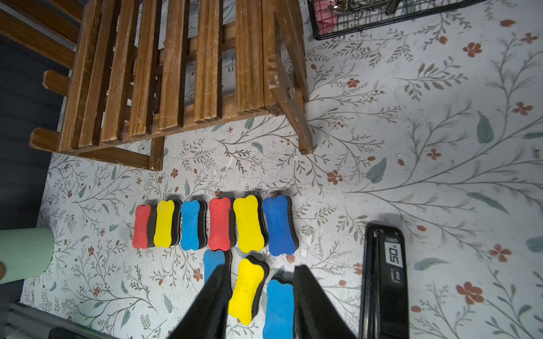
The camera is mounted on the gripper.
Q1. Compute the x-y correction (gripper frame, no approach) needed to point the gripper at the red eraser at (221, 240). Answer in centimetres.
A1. left: 6 cm, down: 13 cm

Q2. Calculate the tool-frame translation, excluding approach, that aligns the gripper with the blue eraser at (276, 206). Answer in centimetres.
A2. right: 2 cm, down: 7 cm

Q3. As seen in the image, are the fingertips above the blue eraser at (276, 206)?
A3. no

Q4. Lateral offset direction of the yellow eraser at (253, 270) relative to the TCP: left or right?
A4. left

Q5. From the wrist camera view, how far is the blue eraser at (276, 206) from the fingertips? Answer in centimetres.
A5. 16 cm

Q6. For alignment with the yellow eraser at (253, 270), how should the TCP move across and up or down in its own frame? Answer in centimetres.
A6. left: 1 cm, down: 14 cm

